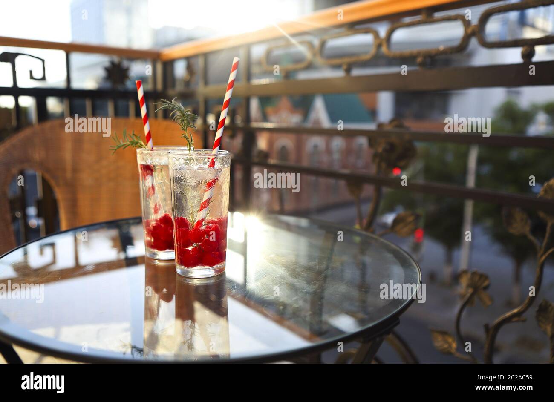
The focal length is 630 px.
Operator: Check which of the tall drinking glass at 200,210 and the decorative metal scrollwork at 428,51 is farther from the camera.
A) the decorative metal scrollwork
B) the tall drinking glass
Robot: A)
Operator: What would a ruler say the tall drinking glass at 200,210 is, lengthwise?
A) 8.3 inches
B) 5.5 inches
C) 3.6 inches
Robot: B)
Operator: Would you mind estimating how wide the tall drinking glass at 200,210 is?
A) 2.4 inches
B) 1.5 inches
Robot: A)
Operator: From end to end, how long is the red and white striped straw at 218,141?
A) 7.4 inches
B) 3.5 inches
Robot: A)
Operator: What does the glass rim at 199,153 measure lengthwise?
A) 1.3 inches
B) 5.4 inches
C) 2.7 inches
D) 0.7 inches
Robot: C)
